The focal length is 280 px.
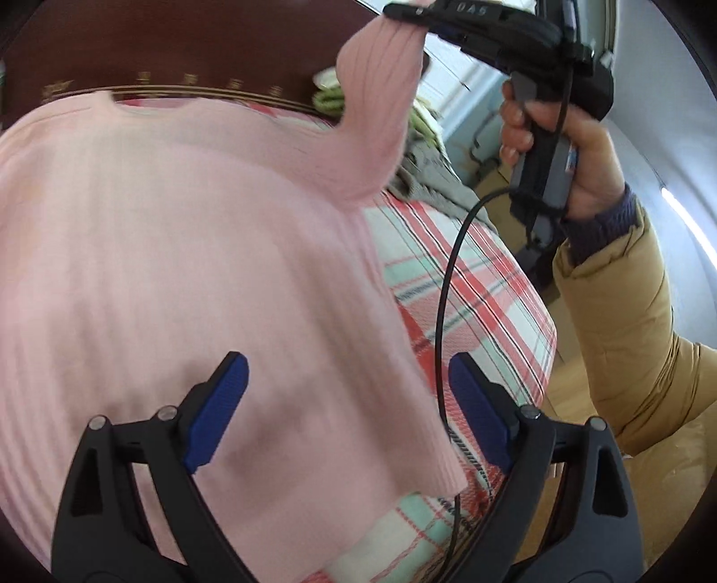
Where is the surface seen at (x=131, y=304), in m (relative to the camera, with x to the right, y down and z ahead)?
(-0.113, 0.010, 0.111)

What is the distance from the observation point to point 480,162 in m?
1.056

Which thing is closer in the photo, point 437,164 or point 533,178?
point 533,178

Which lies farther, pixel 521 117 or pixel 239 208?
pixel 239 208

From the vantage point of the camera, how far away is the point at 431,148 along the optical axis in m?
0.489

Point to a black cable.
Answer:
(442,314)

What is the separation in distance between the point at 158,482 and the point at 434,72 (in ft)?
2.530

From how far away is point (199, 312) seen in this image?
0.450ft

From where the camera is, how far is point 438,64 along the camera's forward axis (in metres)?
0.483

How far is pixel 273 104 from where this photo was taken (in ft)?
1.206

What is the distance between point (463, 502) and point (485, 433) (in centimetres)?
15.3

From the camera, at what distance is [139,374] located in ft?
0.320

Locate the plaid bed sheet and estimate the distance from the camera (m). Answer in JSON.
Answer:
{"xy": [474, 287], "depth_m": 0.382}

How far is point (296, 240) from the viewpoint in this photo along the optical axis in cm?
20.8

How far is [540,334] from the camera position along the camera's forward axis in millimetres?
450

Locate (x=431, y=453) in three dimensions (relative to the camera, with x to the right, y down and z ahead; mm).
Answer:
(52, 105, 144)

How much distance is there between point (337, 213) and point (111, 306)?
0.207 metres

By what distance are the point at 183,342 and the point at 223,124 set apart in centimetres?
22.8

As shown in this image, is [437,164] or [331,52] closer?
[331,52]

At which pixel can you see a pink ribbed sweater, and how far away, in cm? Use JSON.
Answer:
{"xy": [179, 278], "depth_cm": 13.8}
